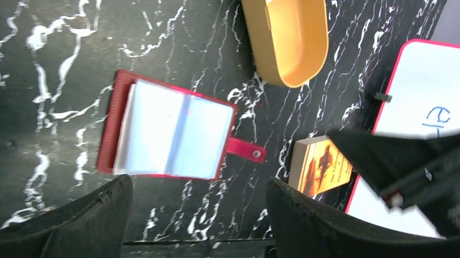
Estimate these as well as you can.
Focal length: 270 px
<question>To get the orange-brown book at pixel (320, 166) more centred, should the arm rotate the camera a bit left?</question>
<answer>no</answer>
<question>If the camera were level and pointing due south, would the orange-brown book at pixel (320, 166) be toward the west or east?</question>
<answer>west</answer>
